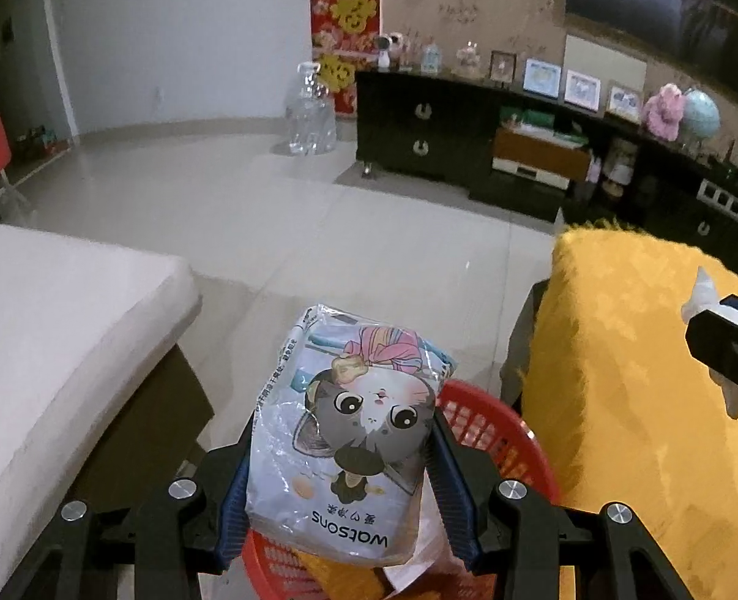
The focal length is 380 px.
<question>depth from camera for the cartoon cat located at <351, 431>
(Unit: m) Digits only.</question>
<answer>0.102</answer>
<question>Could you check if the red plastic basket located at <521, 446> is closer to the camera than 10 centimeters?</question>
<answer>nope</answer>
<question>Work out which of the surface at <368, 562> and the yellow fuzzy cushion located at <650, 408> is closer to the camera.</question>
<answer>surface at <368, 562></answer>
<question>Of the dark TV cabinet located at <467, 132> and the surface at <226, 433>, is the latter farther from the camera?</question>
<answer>nope</answer>
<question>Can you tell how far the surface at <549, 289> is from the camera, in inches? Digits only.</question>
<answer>17.3</answer>
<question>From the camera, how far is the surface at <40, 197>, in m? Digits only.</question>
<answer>1.654</answer>
